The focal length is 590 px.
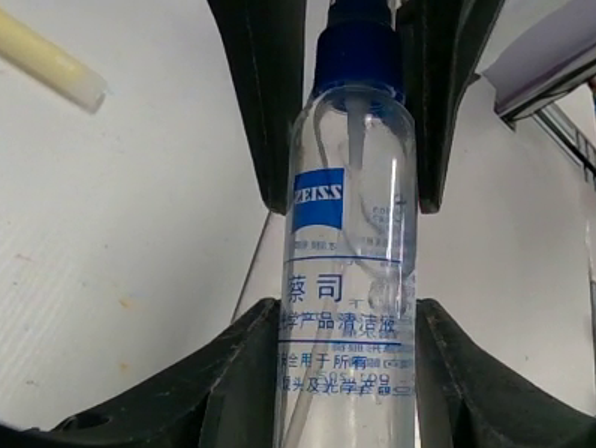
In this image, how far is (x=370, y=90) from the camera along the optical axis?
0.455 feet

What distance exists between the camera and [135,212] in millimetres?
397

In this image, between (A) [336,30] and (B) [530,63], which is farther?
(B) [530,63]

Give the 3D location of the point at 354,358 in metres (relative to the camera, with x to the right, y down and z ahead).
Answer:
(0.012, 0.027, 0.118)

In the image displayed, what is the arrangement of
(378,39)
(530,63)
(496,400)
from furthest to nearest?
(530,63) > (378,39) > (496,400)

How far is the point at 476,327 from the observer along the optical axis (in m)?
0.580

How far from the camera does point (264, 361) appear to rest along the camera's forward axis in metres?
0.118

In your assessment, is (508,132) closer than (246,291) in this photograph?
No

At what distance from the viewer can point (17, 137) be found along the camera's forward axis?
369mm

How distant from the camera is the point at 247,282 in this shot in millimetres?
428

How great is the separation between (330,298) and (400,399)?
0.084ft

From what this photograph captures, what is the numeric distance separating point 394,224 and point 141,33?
39.1cm

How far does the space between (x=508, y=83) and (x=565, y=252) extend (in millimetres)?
258

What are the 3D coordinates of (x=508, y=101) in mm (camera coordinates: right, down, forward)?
(304, -178, 823)

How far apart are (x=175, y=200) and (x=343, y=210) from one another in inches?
12.08

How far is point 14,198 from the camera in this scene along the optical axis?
0.353 metres

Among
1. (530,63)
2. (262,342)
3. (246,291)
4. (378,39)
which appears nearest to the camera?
(262,342)

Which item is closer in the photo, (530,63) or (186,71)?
(186,71)

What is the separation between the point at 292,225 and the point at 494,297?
0.543 metres

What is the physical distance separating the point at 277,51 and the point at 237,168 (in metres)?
0.321

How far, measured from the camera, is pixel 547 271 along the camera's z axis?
731mm

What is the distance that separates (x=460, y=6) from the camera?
117 millimetres

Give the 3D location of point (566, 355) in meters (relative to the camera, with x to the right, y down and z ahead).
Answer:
(0.327, 0.161, 0.674)
